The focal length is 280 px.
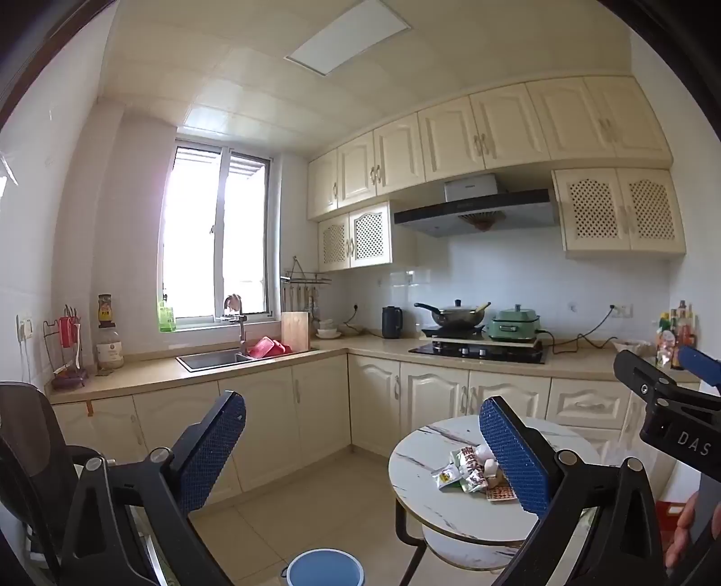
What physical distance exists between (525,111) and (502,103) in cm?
14.6

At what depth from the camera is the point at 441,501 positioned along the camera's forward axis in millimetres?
505

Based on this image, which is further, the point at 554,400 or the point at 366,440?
the point at 366,440

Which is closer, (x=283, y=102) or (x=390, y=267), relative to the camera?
(x=283, y=102)

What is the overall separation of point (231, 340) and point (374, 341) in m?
1.022

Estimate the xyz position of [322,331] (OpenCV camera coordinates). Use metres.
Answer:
(-0.323, 0.167, 2.295)

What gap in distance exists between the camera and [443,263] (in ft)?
6.614

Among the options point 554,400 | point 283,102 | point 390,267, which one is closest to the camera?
point 554,400

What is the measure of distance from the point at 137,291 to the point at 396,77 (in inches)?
79.62

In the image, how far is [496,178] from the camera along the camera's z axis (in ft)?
4.317

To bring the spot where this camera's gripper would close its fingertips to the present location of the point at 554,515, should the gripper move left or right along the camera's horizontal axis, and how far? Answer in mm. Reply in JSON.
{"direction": "right", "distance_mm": 54}

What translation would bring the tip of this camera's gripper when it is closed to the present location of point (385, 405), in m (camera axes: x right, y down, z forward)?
(0.127, 0.529, 1.550)

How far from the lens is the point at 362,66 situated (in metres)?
1.212

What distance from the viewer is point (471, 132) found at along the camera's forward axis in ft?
4.280

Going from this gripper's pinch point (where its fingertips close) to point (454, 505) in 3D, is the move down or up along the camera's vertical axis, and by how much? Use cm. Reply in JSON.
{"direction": "down", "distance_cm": 36.2}

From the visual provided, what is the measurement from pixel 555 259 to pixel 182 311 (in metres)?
2.446

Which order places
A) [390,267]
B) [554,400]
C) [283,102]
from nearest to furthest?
[554,400], [283,102], [390,267]

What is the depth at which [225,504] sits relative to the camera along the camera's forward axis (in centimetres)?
125.7

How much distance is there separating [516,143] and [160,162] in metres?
2.169

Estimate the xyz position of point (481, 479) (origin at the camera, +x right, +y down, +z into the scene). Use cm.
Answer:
(25.1, 36.3, 52.2)

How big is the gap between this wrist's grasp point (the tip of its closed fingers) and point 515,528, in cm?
52.4

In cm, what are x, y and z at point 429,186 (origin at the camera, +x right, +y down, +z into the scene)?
(38.4, -73.3, 160.1)

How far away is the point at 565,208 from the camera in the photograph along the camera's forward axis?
1.114m

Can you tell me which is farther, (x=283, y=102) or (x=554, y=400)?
(x=283, y=102)

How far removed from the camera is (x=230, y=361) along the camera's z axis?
150.1 centimetres

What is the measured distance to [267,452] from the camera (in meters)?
1.484

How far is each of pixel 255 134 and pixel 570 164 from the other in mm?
2153
